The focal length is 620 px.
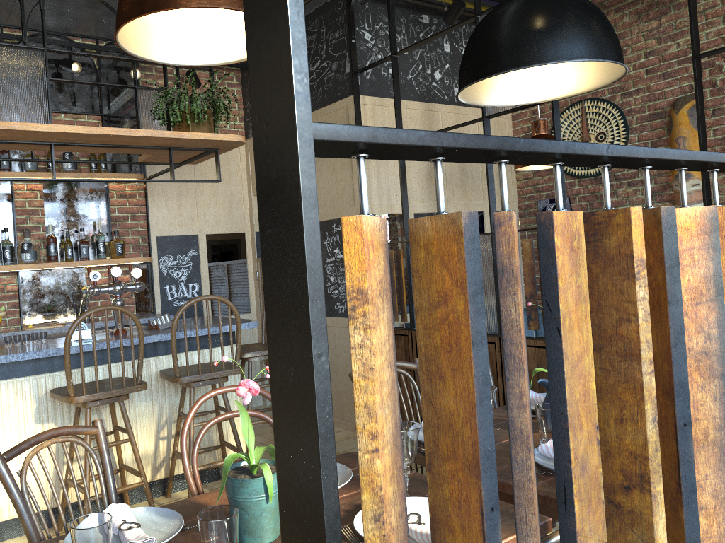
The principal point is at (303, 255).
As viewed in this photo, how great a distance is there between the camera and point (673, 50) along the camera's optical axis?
439cm

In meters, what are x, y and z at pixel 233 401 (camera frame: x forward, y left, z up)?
(4.00, 0.45, -0.94)

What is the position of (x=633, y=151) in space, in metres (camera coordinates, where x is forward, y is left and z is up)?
(0.55, -0.29, 0.09)

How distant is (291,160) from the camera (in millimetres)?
358

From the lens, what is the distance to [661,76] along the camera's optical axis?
4454mm

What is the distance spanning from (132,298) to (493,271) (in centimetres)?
306

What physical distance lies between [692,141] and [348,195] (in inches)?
93.0

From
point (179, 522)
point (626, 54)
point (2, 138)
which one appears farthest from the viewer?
point (626, 54)

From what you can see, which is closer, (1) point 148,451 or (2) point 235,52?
(2) point 235,52

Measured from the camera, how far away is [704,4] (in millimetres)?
4199

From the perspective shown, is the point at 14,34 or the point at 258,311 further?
the point at 258,311

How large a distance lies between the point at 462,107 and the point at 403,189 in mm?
1428

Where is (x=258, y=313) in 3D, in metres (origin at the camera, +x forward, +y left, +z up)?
(5.91, 0.43, -0.55)

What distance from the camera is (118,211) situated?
17.3 ft

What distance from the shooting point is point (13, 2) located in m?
4.42

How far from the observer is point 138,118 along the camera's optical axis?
176 inches

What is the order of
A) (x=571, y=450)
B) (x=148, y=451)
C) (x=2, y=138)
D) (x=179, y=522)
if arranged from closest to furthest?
(x=571, y=450) < (x=179, y=522) < (x=2, y=138) < (x=148, y=451)

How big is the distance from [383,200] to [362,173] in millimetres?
4308

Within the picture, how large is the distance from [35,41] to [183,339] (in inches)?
105

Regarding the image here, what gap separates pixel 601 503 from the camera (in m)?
0.54

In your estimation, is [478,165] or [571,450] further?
[478,165]

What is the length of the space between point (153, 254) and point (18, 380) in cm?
221

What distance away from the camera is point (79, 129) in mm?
3424
